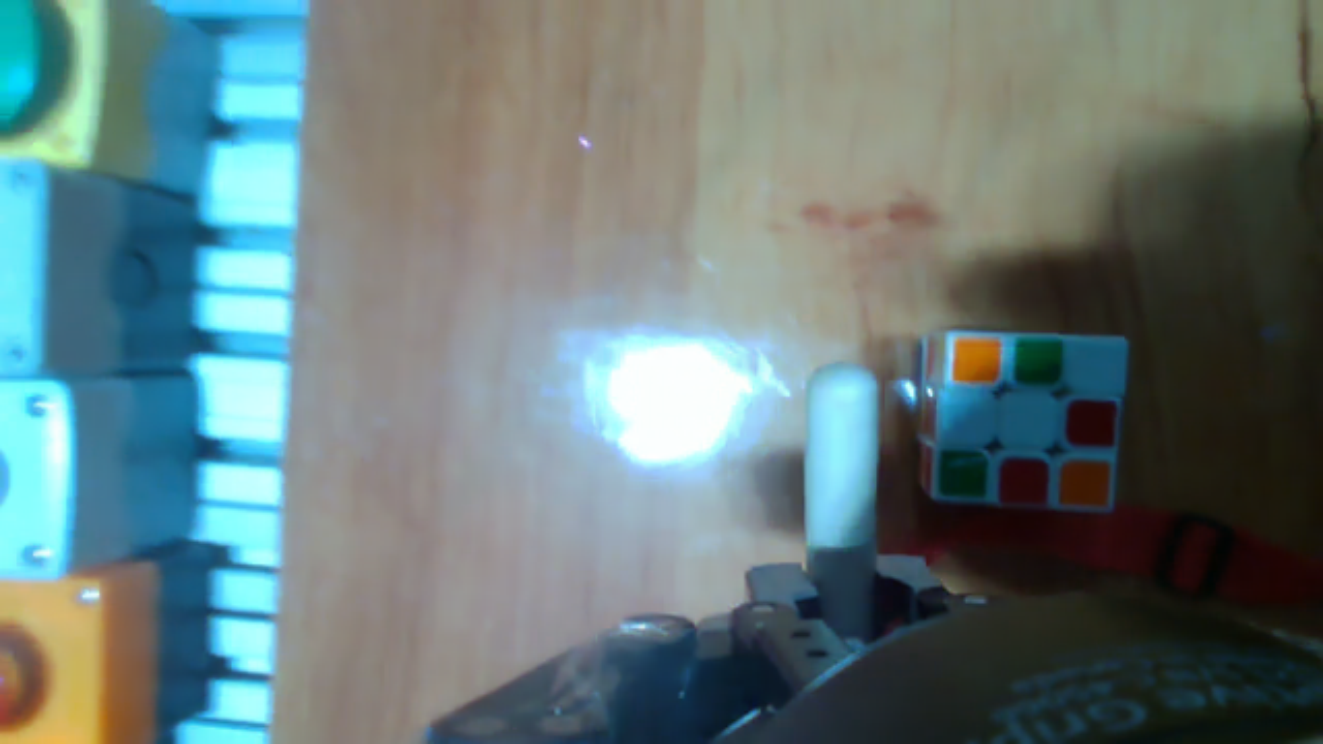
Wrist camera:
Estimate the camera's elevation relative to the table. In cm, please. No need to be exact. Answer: It's 36 centimeters up.
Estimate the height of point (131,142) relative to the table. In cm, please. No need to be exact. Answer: It's 3 centimeters up.
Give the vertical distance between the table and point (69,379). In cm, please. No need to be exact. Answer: Its height is 6 centimeters.
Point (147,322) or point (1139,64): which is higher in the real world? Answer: It's point (147,322).
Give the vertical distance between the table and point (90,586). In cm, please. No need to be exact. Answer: Its height is 5 centimeters.
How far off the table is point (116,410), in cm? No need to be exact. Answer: It's 4 centimeters up.
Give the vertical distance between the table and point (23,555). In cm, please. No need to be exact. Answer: Its height is 6 centimeters.
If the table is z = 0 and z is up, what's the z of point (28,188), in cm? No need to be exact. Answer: It's 7 centimeters up.
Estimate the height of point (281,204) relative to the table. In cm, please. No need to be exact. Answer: It's 0 centimeters up.
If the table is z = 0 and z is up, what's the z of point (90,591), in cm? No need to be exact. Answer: It's 5 centimeters up.
